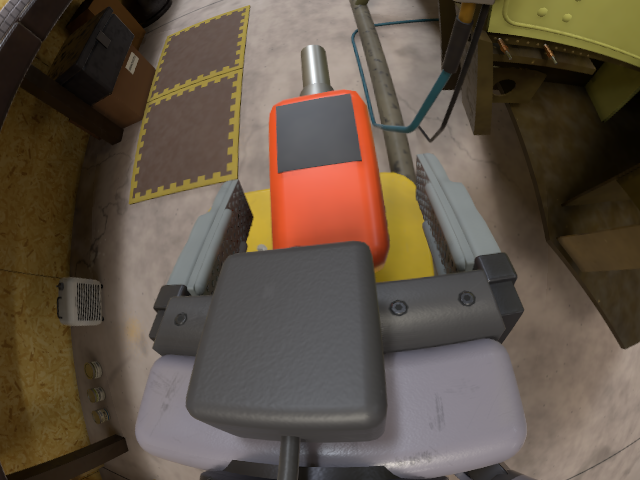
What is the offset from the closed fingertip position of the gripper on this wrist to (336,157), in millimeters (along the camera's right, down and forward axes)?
(3, -9, -24)

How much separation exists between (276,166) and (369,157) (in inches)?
1.78

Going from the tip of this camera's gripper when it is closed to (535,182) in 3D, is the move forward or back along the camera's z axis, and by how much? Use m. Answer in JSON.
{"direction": "forward", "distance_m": 0.406}

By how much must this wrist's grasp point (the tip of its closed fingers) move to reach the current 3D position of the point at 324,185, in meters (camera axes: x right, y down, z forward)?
(-0.003, 0.004, -0.025)

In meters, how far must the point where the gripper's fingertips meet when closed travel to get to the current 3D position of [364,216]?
0.039

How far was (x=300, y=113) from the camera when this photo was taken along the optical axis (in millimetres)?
139

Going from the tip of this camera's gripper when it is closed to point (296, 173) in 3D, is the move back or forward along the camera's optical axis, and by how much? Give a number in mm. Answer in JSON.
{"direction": "back", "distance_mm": 22}

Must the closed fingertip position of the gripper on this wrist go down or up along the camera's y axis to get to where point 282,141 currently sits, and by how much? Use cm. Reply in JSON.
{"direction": "up", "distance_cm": 2.0}

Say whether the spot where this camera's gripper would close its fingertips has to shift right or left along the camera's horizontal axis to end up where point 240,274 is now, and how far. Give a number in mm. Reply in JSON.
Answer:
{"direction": "left", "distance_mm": 20}

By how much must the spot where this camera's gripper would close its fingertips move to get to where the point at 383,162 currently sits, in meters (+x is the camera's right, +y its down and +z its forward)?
(0.224, -0.250, 0.849)

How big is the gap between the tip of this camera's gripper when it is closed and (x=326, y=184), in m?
0.026

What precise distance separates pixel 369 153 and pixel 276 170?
0.046 m

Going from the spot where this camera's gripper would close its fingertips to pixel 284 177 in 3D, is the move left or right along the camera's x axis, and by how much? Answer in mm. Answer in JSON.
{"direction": "left", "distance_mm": 22}

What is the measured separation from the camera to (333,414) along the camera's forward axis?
0.110ft

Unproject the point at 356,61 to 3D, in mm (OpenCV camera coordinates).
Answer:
(161, -788, 1111)

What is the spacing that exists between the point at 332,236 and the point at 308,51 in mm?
133

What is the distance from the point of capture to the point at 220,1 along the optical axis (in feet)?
4.620

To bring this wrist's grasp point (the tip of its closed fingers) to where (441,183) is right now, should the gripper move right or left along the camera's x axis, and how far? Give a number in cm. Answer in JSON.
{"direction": "right", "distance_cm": 4.7}

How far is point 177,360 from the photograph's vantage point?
6.7cm

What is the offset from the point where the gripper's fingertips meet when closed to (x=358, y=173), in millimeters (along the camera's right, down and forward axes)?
(13, -1, -27)
